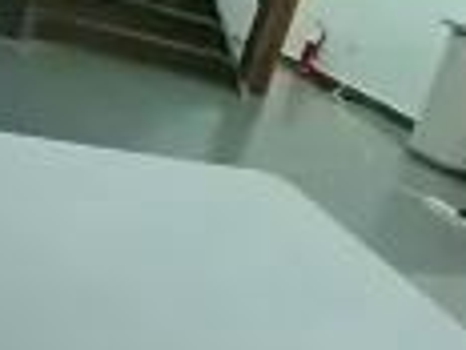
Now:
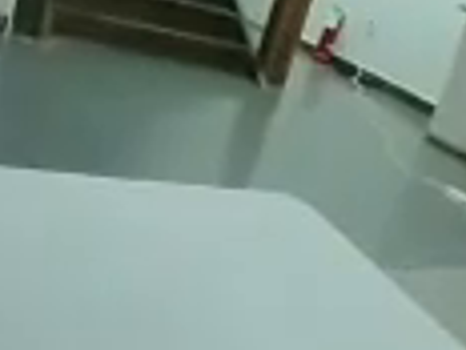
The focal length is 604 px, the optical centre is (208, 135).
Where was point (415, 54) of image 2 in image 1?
[396, 68]
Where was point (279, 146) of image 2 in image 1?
[260, 156]
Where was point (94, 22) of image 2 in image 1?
[76, 26]
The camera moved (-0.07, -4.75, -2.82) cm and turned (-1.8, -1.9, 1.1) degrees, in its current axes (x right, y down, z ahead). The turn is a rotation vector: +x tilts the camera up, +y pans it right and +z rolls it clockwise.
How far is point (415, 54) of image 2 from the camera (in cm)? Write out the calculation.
Match in image 1: (396, 68)
Lens distortion: too large to triangulate
Estimated depth ≈ 356.6 cm
